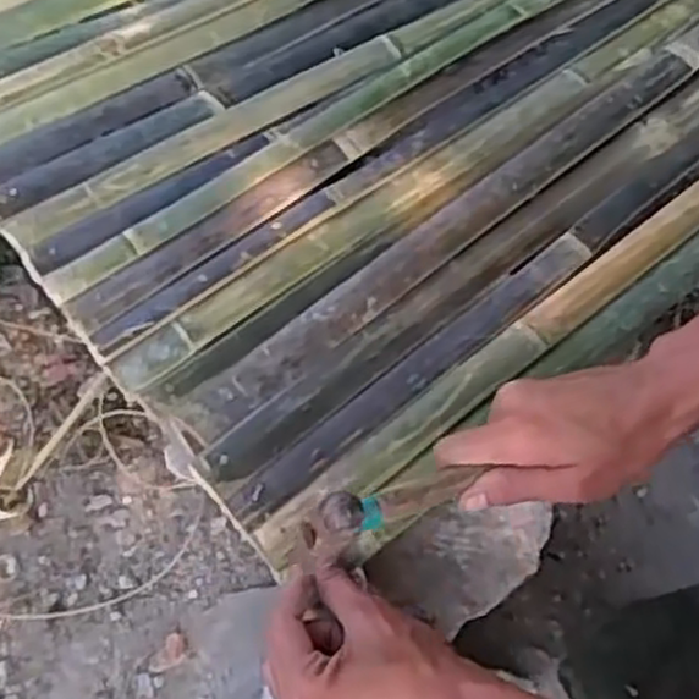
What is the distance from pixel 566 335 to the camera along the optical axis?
647 mm

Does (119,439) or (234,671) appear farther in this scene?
(119,439)

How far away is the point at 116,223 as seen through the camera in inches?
26.45

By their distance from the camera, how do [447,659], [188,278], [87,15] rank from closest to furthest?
[447,659] < [188,278] < [87,15]

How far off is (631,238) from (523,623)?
0.291 meters

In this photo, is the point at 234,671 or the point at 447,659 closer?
the point at 447,659

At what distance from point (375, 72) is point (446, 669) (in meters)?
0.469

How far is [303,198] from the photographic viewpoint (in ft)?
2.259

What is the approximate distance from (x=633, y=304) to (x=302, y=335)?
0.791 feet

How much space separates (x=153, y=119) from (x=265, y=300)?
0.188m

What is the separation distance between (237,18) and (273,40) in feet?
0.111

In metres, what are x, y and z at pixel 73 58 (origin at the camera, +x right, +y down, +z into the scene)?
(-0.213, -0.229, 0.736)

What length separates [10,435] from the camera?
2.304ft

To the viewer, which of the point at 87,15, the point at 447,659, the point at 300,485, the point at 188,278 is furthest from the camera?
the point at 87,15

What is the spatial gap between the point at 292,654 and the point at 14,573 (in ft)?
0.814

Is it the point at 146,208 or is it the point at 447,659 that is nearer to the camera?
the point at 447,659

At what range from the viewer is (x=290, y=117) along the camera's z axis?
0.726 metres

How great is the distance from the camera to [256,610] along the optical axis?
0.637 meters

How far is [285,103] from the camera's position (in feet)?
2.410

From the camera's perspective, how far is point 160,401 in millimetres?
617

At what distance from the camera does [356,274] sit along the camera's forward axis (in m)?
0.656

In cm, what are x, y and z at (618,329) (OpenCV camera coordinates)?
(19.4, -1.5, 65.0)

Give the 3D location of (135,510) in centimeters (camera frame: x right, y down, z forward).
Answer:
(-14.9, 11.2, 67.7)
